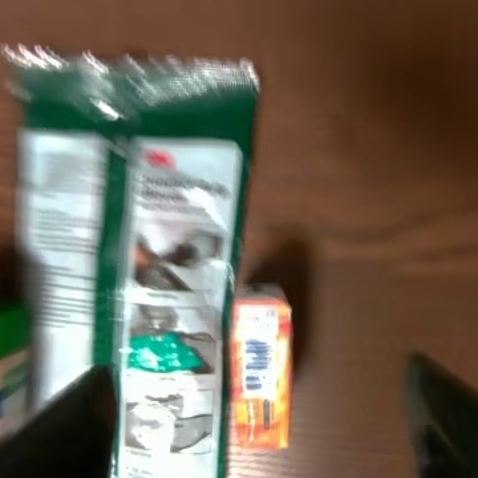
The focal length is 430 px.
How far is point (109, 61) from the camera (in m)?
0.263
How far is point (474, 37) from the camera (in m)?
0.243
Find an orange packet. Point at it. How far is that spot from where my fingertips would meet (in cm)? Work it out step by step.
Where the fingertips would meet: pixel (248, 395), depth ≈ 9.5 cm
Orange packet: pixel (260, 344), depth ≈ 20.7 cm
Forward = object depth - fingertip depth = 20.7 - 9.5 = 11.2 cm
Right of the fingertips ≈ 0.6 cm
Down from the fingertips ≈ 1.7 cm
Distance = √(forward² + right² + down²) = √(11.2² + 0.6² + 1.7²) = 11.3 cm
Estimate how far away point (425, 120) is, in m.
0.247
